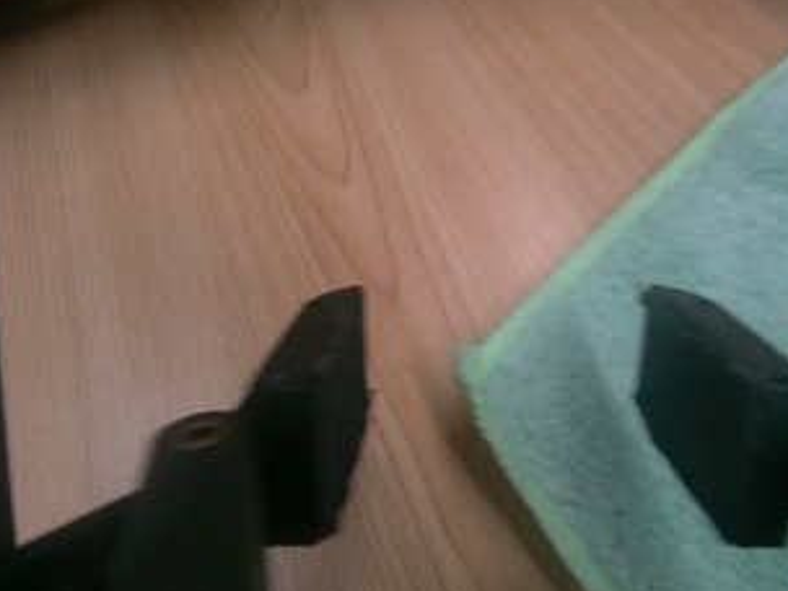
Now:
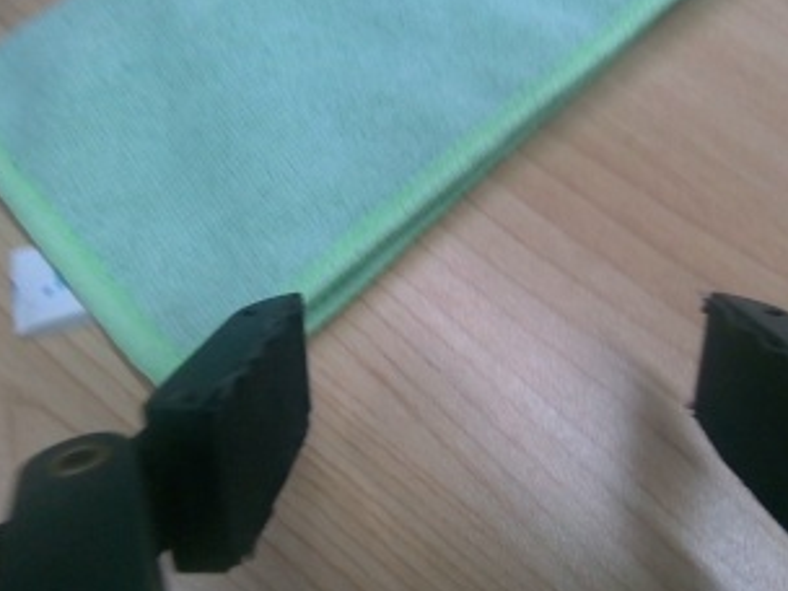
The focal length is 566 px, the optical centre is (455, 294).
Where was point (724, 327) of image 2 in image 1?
on the gripper
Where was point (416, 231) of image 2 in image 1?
out of view
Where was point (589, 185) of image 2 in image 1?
out of view
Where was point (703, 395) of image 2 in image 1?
on the gripper
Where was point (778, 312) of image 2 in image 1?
on the gripper
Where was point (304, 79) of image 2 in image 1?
out of view
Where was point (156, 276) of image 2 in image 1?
out of view
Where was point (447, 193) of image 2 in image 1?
out of view
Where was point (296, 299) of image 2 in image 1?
on the gripper
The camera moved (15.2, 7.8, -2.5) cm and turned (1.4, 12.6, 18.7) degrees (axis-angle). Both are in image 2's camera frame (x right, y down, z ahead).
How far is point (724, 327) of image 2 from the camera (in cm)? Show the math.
Match in image 1: it moves with the camera, so can't triangulate
Depth by eye ≈ 8.5 cm
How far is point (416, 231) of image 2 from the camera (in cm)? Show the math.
Match in image 1: out of view, so can't triangulate
Depth by eye ≈ 13.5 cm
